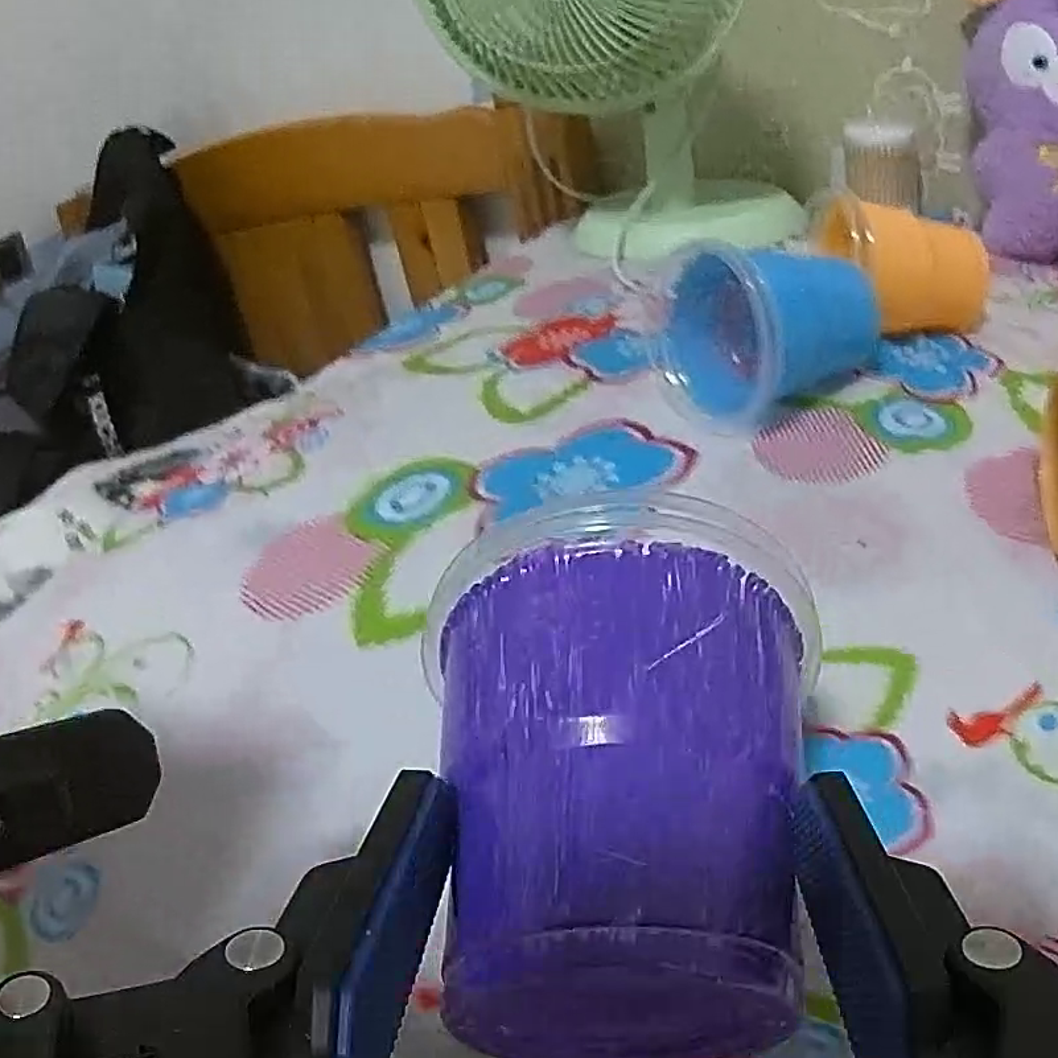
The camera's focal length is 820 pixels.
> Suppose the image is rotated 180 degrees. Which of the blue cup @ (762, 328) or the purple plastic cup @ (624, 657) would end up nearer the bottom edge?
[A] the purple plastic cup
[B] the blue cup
[B] the blue cup
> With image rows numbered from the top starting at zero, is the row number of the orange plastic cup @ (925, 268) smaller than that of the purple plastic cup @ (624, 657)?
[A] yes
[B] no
[A] yes
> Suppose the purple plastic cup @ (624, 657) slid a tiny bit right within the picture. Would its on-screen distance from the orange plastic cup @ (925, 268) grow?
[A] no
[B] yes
[A] no
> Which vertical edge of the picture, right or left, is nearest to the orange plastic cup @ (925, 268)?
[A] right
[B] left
[A] right
